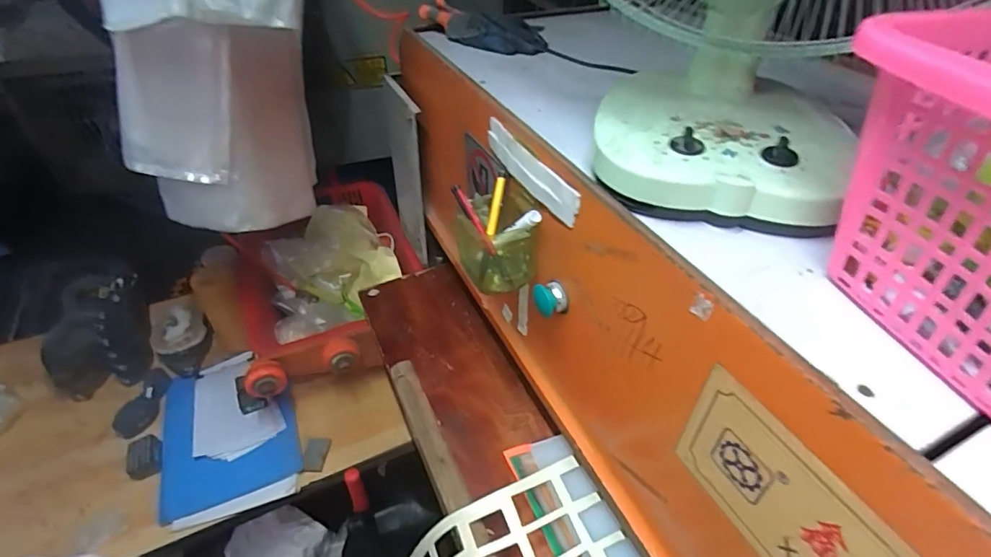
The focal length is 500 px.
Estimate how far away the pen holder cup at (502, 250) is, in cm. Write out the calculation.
Opposite edges: (489, 194), (489, 294)
Actual size ≈ 11.7 cm
Apparent size = 294 − 194 = 100 px
Distance = focal length × actual size ÷ apparent size = 500 × 11.7 ÷ 100 = 58.5 cm
